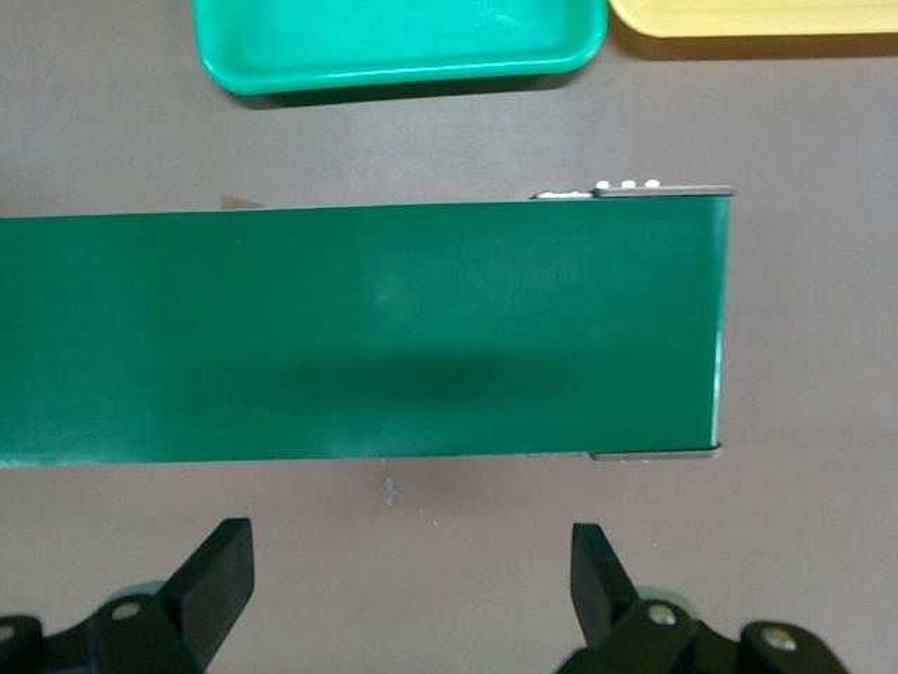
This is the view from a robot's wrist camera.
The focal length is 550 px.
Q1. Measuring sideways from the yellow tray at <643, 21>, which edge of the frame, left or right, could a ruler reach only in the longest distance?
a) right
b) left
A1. b)

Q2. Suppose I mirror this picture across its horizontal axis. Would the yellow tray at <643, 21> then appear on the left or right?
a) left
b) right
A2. b)

